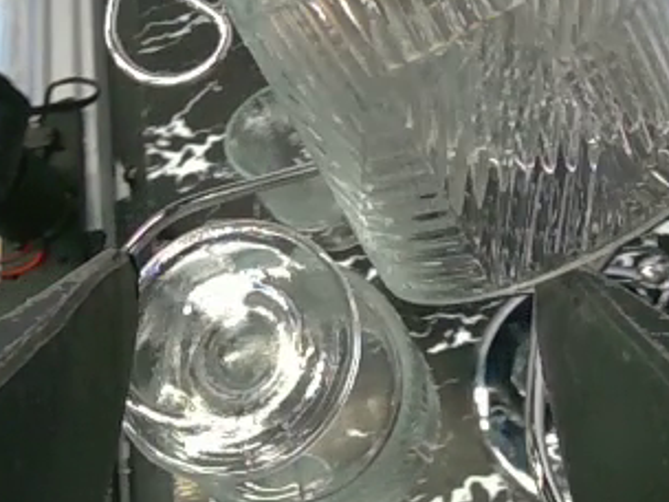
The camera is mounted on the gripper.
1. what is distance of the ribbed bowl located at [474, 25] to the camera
About 140 millimetres.
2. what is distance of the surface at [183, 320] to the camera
About 196 millimetres.
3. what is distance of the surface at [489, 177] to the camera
About 150 millimetres.
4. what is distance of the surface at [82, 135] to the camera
About 683 millimetres.
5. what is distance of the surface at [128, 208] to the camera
About 659 millimetres.
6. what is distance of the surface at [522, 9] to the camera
About 139 millimetres.
